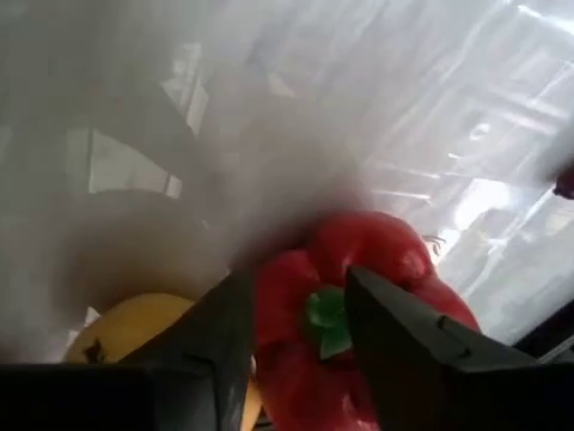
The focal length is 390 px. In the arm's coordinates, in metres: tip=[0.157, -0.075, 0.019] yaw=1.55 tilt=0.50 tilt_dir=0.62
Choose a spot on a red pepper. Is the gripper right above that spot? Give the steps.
Red pepper: pixel (288, 341)
Spot straight below the gripper: (265, 211)
Gap right in the picture ≈ -0.005 m (measured in the arm's xy plane; from this camera angle, the point appears right of the landing spot)
Gap up in the picture ≈ -0.021 m
Picture right, in the arm's axes = (cos(yaw), sin(yaw)) = (cos(1.55), sin(1.55)) = (0.021, 1.000)
Picture up, in the arm's axes = (-sin(yaw), cos(yaw)) = (-1.000, 0.021)
Move = gap right · picture right + gap up · picture up = -0.005 · (0.021, 1.000) + (-0.021) · (-1.000, 0.021) = (0.021, -0.005) m
Goal = tip + move = (0.157, -0.075) + (0.021, -0.005) = (0.178, -0.080) m
Distance to move = √(0.021² + (-0.005)²) = 0.022 m
Lined up (within 0.02 m)? 0.022 ≥ 0.02, so no
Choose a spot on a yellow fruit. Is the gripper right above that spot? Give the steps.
Yellow fruit: pixel (133, 329)
Spot straight below the gripper: (265, 211)
Gap right in the picture ≈ -0.049 m
Gap up in the picture ≈ -0.013 m
Picture right, in the arm's axes = (cos(yaw), sin(yaw)) = (cos(1.55), sin(1.55)) = (0.021, 1.000)
Picture up, in the arm's axes = (-sin(yaw), cos(yaw)) = (-1.000, 0.021)
Move = gap right · picture right + gap up · picture up = -0.049 · (0.021, 1.000) + (-0.013) · (-1.000, 0.021) = (0.012, -0.049) m
Goal = tip + move = (0.157, -0.075) + (0.012, -0.049) = (0.169, -0.124) m
Distance to move = √(0.012² + (-0.049)²) = 0.050 m
Lined up (within 0.02 m)? 0.050 ≥ 0.02, so no
